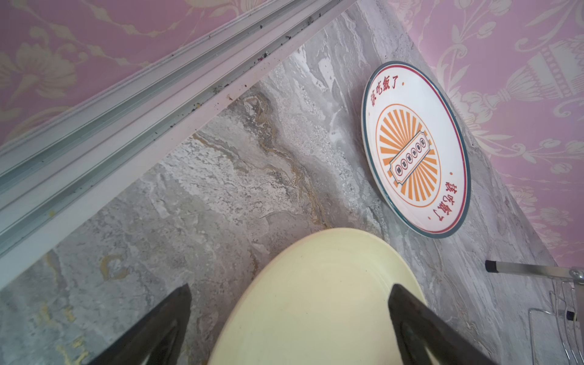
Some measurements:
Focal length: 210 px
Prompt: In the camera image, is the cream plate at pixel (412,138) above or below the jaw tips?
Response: above

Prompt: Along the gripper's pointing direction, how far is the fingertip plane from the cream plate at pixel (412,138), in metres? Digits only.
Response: 0.196

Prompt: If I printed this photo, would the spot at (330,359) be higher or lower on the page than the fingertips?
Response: lower

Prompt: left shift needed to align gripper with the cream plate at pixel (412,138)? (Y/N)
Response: N

